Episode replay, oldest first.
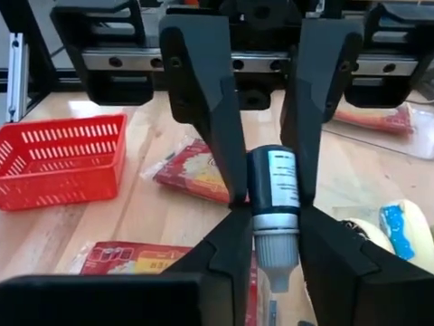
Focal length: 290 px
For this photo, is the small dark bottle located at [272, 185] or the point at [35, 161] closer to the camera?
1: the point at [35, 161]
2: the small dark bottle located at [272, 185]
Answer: 2
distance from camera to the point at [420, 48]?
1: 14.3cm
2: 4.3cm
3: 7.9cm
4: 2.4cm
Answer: 1
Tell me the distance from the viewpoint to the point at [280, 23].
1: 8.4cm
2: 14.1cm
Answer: 2
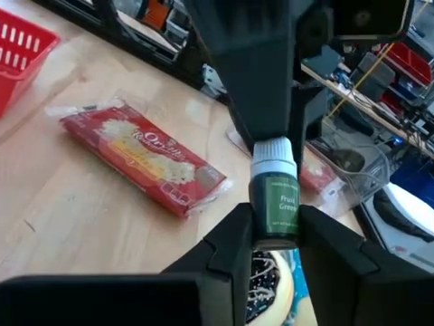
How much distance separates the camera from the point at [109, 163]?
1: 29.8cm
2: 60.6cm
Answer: 1
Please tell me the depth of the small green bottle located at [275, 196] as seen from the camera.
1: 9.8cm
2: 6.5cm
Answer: 1
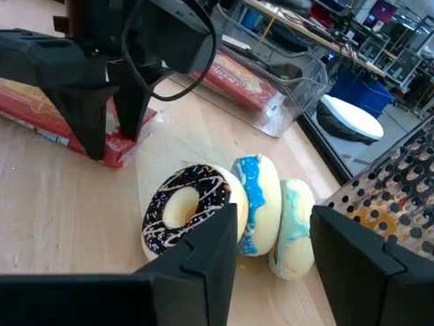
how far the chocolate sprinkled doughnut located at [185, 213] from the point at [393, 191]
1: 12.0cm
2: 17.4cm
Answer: 2
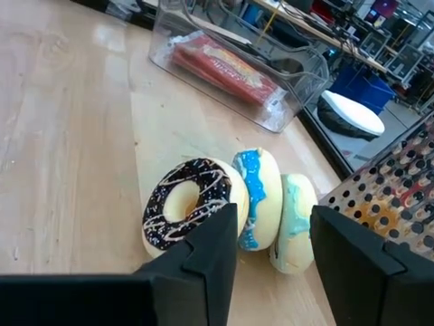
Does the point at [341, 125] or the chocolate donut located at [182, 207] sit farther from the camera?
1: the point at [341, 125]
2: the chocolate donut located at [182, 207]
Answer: 1
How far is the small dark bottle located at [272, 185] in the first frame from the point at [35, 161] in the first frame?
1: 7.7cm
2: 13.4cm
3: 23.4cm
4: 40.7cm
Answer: 4
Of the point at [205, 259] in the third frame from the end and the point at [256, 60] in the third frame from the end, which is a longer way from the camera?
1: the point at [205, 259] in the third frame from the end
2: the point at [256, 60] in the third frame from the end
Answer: 2
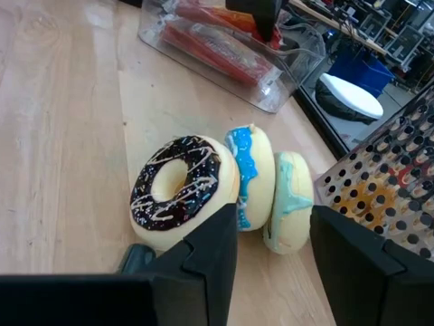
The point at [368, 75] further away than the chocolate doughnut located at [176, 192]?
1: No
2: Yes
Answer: 2
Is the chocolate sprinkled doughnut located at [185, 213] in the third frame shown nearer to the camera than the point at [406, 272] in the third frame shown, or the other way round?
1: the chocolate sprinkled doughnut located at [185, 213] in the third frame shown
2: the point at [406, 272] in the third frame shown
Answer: 2
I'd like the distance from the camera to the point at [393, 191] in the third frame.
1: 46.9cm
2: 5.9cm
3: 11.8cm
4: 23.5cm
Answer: 4
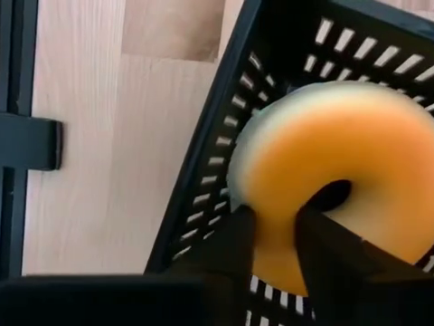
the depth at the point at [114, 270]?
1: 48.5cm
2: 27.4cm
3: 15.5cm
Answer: 3
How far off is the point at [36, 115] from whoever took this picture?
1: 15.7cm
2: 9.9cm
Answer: 1
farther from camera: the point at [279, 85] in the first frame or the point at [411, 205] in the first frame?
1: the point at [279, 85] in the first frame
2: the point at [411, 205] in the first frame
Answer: 2
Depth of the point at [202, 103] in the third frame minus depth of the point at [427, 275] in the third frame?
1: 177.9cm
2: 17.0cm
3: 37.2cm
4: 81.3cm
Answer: 3
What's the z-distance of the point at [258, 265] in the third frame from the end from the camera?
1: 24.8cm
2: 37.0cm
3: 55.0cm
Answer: 1
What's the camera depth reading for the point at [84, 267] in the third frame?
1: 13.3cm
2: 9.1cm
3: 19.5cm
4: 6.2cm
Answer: 3
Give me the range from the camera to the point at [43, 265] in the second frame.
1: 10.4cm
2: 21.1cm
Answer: 2
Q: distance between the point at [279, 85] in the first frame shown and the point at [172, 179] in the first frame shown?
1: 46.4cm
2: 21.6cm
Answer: 2
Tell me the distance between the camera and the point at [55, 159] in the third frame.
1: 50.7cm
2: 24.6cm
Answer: 2
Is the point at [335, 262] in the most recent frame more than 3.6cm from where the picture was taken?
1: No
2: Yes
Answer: 2
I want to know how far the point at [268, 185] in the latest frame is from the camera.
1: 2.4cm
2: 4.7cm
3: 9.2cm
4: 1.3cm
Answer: 3
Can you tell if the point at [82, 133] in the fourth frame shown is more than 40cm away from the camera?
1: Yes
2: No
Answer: 2
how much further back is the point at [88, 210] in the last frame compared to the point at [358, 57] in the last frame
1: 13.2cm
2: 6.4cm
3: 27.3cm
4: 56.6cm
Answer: 2
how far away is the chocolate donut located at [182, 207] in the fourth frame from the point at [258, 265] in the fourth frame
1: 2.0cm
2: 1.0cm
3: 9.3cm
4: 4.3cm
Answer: 3
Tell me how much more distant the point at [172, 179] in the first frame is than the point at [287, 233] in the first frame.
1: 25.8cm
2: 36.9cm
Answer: 1
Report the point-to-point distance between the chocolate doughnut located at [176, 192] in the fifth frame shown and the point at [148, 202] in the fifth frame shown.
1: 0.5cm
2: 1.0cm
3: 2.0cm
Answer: 3
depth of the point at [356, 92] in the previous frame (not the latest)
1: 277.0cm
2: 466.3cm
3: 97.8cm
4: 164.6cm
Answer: 4
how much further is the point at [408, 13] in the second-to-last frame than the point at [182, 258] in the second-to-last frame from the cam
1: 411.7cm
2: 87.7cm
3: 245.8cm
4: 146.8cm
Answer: 1
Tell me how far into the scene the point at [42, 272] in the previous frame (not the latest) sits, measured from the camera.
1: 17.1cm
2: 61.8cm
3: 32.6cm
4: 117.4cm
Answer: 1
